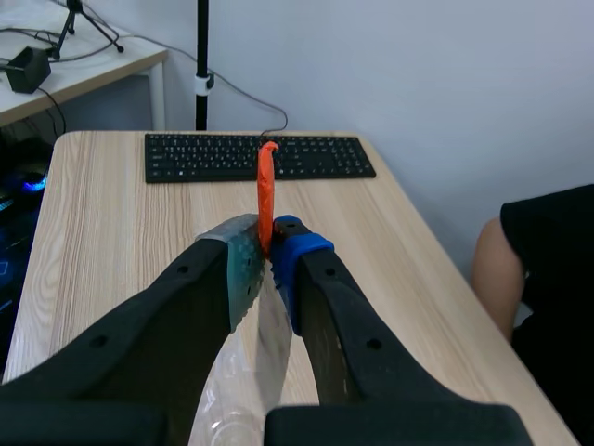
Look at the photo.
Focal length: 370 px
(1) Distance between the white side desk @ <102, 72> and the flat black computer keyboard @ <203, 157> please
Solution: 352 mm
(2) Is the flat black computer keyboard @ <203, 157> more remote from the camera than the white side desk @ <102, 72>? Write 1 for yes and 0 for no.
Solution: 0
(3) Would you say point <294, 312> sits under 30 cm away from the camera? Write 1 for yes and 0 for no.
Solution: 1
